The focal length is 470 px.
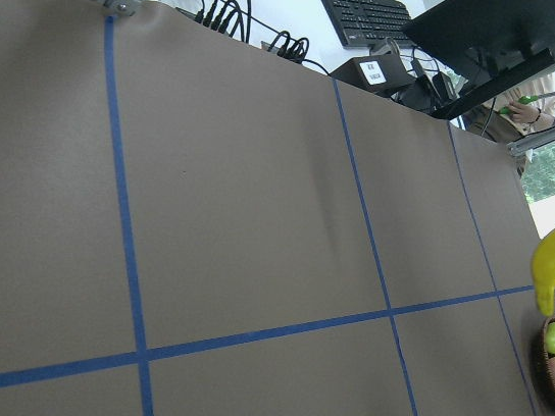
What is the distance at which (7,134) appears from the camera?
40.6cm

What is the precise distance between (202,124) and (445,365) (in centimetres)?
53.0

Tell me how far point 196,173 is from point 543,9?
877 mm

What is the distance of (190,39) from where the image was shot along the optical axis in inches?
23.47

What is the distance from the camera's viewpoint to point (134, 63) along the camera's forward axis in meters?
0.523

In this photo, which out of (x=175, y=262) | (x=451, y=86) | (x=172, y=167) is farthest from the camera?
(x=451, y=86)

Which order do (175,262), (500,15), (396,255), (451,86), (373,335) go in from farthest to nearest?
(451,86), (500,15), (396,255), (373,335), (175,262)

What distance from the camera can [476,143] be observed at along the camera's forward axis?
3.872 feet

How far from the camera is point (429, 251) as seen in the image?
32.69 inches

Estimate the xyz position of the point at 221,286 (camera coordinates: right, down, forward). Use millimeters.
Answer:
(-59, 83, 501)

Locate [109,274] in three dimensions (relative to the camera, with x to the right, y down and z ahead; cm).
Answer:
(-14.8, 5.9, 42.4)

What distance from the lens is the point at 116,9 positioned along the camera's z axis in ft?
1.724

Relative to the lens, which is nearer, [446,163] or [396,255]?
[396,255]

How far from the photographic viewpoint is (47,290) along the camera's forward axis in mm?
384

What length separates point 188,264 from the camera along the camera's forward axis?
1.581 ft

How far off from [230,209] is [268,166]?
0.327 ft

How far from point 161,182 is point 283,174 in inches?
7.34

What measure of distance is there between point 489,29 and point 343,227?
2.146ft

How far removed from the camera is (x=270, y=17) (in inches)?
36.60

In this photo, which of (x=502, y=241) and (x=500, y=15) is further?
(x=502, y=241)

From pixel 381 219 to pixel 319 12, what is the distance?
560 millimetres

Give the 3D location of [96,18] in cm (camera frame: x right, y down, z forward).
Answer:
(-19.1, -20.0, 50.8)

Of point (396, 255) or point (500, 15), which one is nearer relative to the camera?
point (396, 255)
